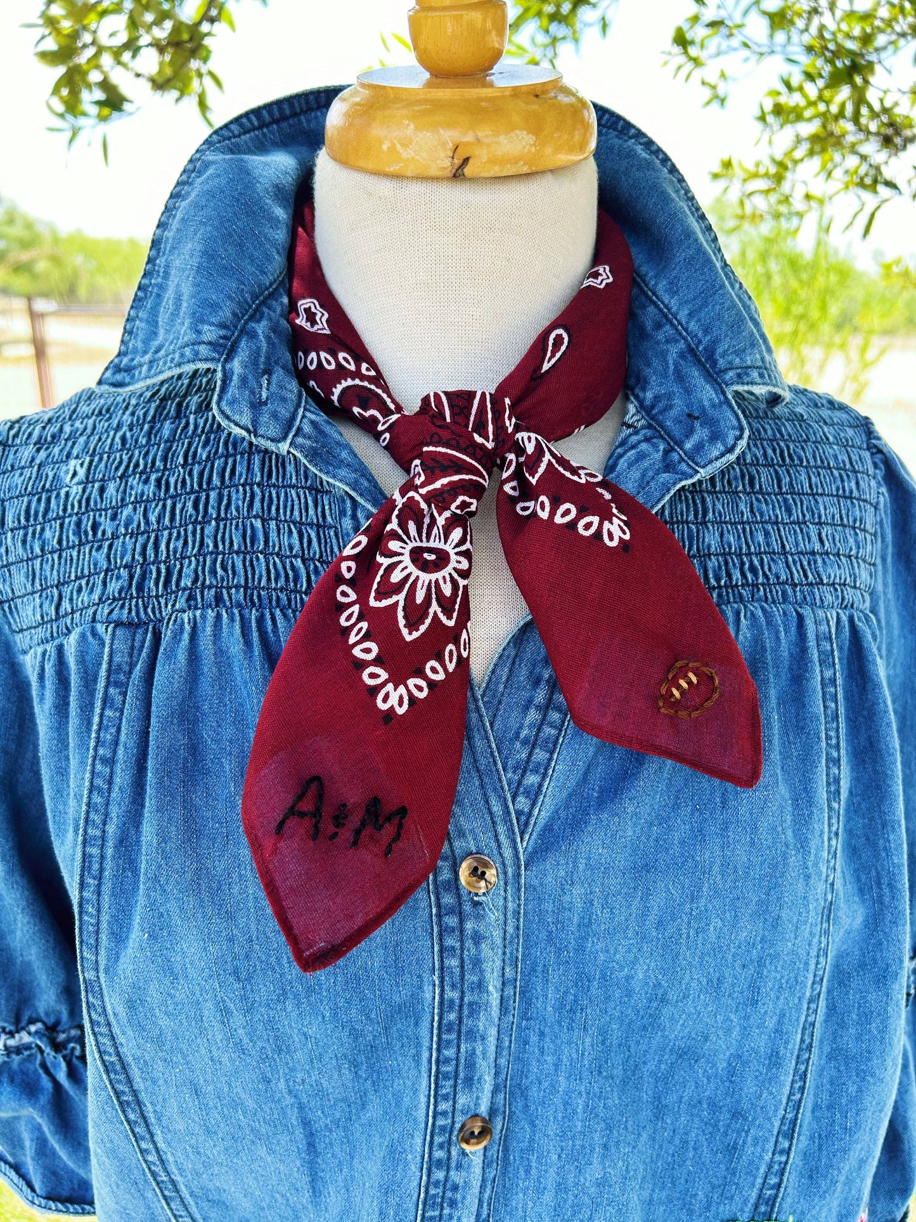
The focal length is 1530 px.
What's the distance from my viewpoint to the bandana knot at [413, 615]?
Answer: About 0.546 meters from the camera.
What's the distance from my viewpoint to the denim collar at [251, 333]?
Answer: About 0.611 meters from the camera.
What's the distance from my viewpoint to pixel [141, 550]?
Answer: About 0.595 meters from the camera.
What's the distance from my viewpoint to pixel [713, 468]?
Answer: About 0.607 meters from the camera.
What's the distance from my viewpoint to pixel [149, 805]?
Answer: About 0.577 meters from the camera.
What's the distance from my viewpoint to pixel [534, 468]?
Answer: About 0.570 meters from the camera.
